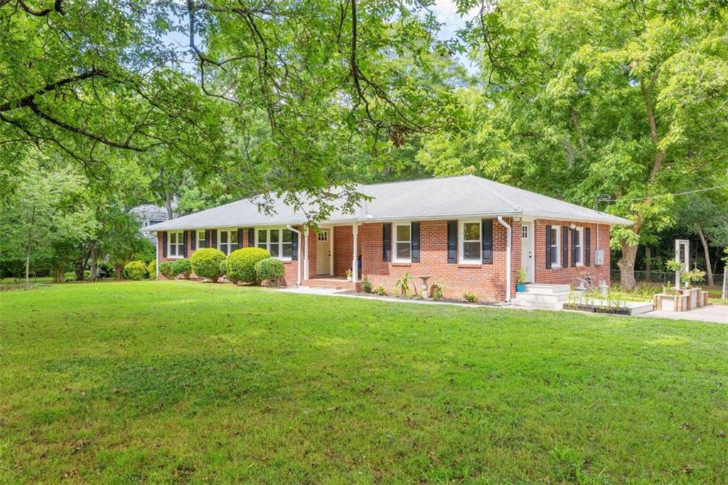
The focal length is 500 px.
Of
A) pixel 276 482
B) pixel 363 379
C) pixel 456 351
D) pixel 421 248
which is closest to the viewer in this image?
pixel 276 482

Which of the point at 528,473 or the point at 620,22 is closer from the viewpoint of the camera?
the point at 528,473

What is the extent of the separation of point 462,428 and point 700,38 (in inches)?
746

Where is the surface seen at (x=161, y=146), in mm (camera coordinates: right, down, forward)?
(-3288, -1561, 8039)

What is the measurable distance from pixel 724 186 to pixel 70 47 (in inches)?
812

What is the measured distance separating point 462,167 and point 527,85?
19.2m

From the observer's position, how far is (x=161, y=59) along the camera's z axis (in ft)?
22.7

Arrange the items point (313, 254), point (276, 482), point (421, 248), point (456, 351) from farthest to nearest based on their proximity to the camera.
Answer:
point (313, 254), point (421, 248), point (456, 351), point (276, 482)

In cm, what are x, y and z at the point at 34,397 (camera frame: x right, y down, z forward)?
(-346, 163, 521)

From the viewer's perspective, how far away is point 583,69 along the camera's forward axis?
63.4 feet

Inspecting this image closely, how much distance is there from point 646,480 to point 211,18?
265 inches

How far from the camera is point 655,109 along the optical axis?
18297mm

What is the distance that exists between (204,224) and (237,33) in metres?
17.3

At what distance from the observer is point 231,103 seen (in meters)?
8.35

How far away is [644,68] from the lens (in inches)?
674

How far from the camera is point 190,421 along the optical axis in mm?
4547

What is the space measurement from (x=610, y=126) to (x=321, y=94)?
703 inches

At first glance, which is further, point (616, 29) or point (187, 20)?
point (616, 29)

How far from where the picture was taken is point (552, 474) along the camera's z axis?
139 inches

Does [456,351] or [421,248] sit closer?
[456,351]

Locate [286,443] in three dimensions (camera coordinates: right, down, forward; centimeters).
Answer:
(-63, 165, 407)

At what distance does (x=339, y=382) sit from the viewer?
5.76 metres

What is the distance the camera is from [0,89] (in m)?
6.09
